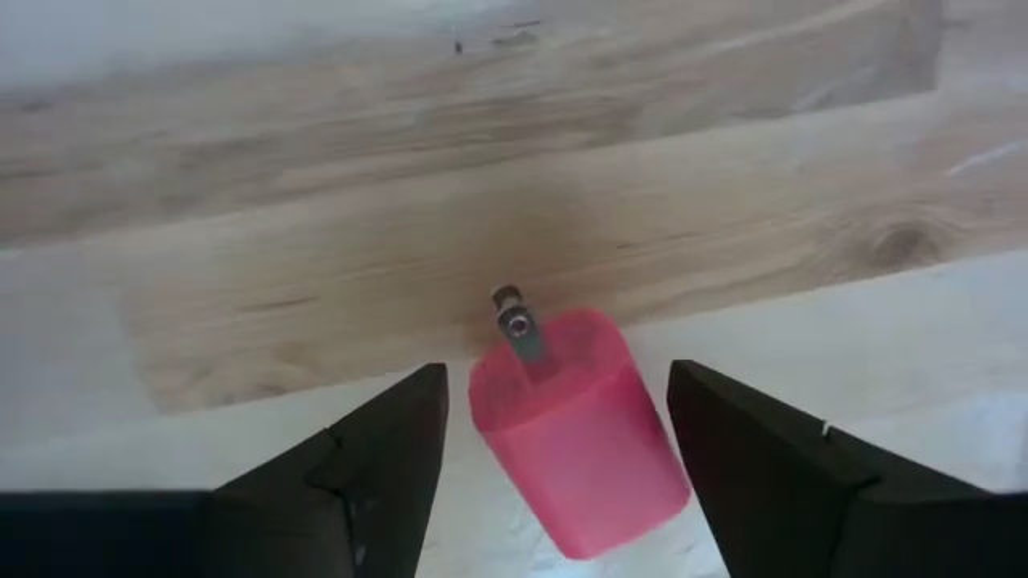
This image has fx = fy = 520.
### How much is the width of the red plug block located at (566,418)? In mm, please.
31 mm

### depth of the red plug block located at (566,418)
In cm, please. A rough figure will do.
10 cm

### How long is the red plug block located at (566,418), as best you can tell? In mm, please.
61 mm

